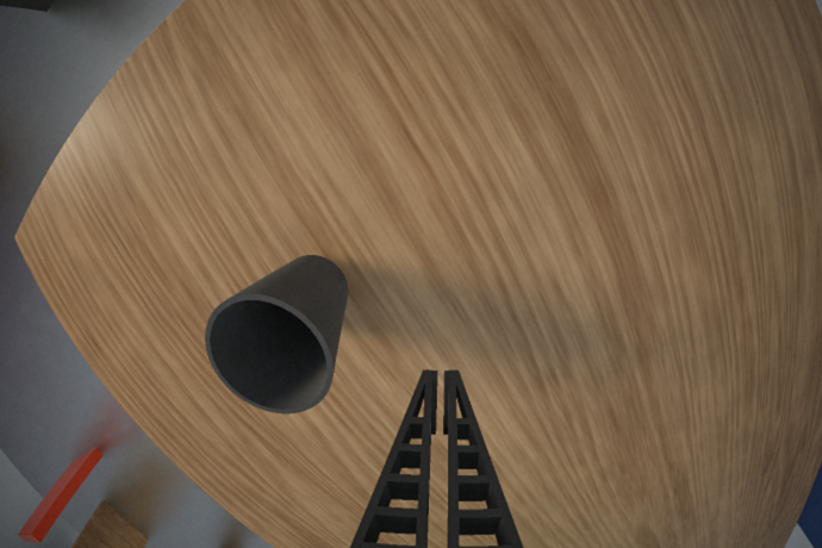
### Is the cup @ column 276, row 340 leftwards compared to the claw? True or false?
true

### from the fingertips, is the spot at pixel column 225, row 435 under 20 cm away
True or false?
false

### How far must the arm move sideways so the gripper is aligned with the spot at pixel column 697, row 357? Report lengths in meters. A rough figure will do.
right: 0.23 m

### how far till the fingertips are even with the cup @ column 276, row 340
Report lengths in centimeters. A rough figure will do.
6 cm

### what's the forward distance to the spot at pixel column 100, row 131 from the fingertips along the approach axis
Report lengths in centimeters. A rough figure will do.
13 cm

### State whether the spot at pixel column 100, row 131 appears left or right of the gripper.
left

